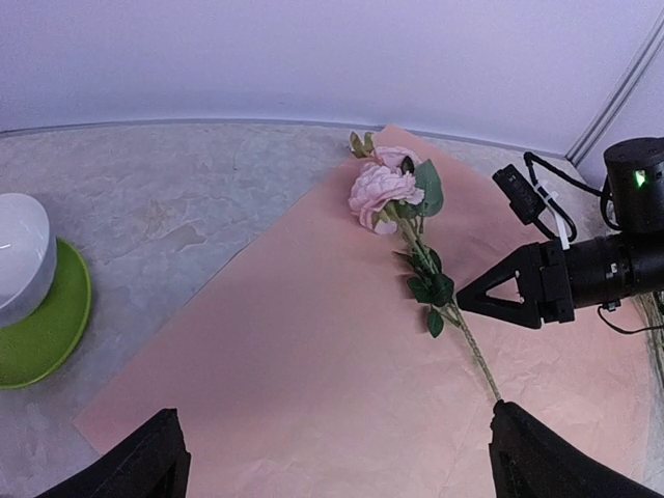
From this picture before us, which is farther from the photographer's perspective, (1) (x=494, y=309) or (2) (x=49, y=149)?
(2) (x=49, y=149)

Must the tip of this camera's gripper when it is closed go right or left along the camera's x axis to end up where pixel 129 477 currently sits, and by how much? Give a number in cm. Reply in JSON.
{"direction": "left", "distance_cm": 4.8}

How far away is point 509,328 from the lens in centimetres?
36.0

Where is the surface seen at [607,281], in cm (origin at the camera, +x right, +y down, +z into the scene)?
(22.0, 2.6, 23.6)

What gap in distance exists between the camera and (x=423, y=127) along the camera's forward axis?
1.930 feet

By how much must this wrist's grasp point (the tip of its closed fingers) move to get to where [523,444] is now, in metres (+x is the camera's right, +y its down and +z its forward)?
(0.047, -0.002, -0.020)

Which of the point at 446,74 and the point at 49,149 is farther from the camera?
the point at 446,74

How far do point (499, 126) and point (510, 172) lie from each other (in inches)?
15.59

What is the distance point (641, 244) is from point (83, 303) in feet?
1.485

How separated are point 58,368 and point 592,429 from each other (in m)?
0.524

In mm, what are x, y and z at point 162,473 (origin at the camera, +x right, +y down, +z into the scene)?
(-46, 60, 78)

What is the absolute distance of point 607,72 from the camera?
547 millimetres

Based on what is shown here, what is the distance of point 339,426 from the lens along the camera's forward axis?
0.856 feet

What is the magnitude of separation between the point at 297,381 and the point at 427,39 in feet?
1.539

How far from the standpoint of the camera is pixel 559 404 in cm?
31.4

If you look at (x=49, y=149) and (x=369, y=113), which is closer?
(x=49, y=149)

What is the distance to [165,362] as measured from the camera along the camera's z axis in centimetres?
25.7

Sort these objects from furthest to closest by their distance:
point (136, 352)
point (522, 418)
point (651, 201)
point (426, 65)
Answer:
point (426, 65), point (136, 352), point (651, 201), point (522, 418)

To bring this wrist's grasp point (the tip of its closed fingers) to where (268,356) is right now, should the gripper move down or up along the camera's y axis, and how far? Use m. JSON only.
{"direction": "down", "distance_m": 0.035}

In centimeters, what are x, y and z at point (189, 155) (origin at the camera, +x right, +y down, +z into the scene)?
(-17.0, -11.2, 40.2)

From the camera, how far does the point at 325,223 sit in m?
0.387

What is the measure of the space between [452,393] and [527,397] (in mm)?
92

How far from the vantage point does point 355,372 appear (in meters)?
0.293

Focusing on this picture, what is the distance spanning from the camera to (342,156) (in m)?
0.470

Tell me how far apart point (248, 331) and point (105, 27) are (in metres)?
0.389

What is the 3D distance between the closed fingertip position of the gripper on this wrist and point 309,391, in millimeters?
191

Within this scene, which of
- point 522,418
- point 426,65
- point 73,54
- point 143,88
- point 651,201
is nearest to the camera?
point 522,418
